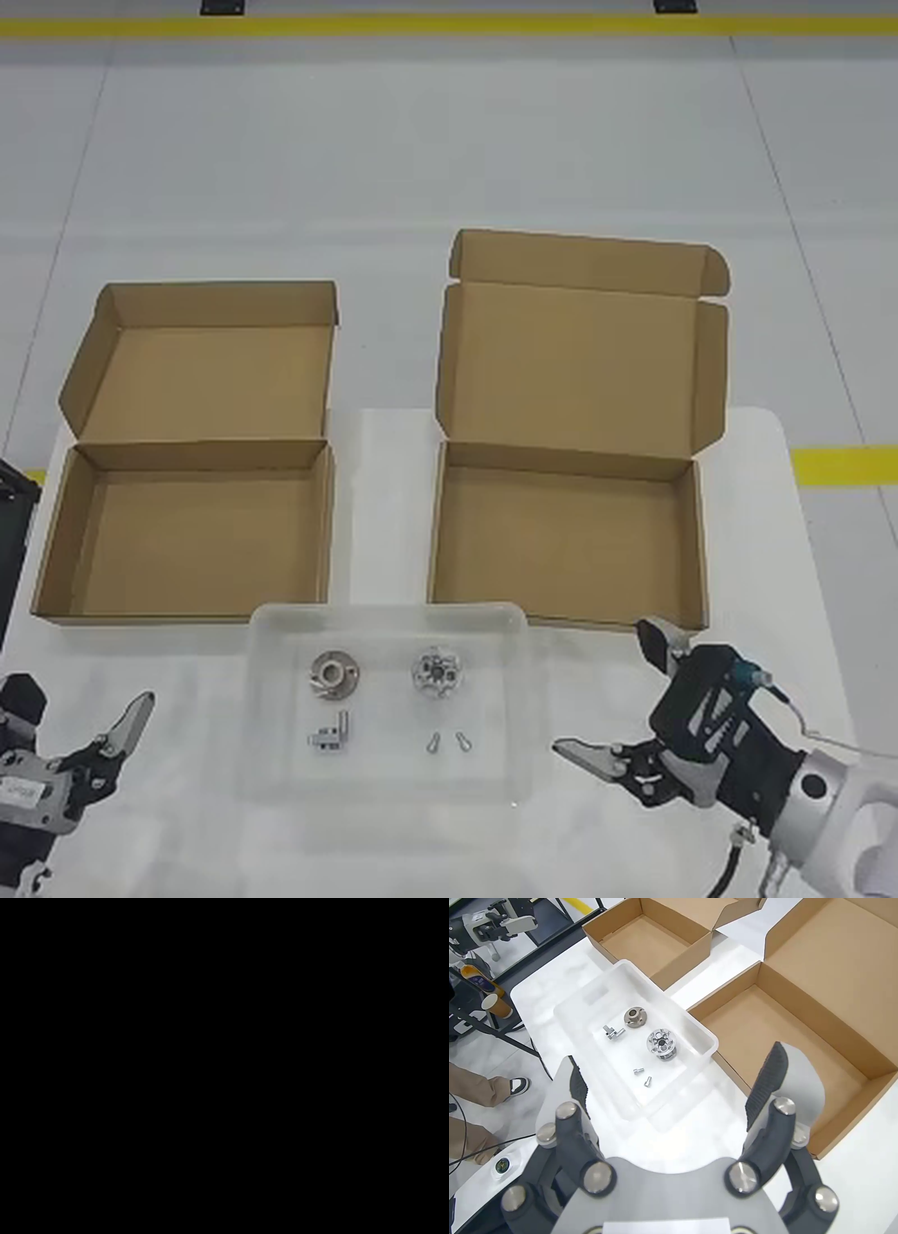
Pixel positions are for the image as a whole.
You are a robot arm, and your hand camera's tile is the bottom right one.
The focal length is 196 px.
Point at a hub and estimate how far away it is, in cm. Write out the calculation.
Position in the image: (635, 1018)
Edges: (624, 1021), (646, 1013)
Size in the image = sqrt((646 - 624)^2 + (1021 - 1013)^2) = 23 px
Actual size ≈ 5.6 cm
Depth = focal length * actual size / size in the image = 196 * 5.6 / 23 = 47.7 cm
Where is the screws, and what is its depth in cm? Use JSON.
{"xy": [648, 1082], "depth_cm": 39.9}
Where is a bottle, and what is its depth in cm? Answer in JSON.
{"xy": [479, 980], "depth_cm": 65.5}
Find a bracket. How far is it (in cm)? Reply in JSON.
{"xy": [613, 1033], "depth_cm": 44.5}
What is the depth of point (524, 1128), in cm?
92.1
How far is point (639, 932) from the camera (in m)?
0.602
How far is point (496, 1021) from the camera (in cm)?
68.7
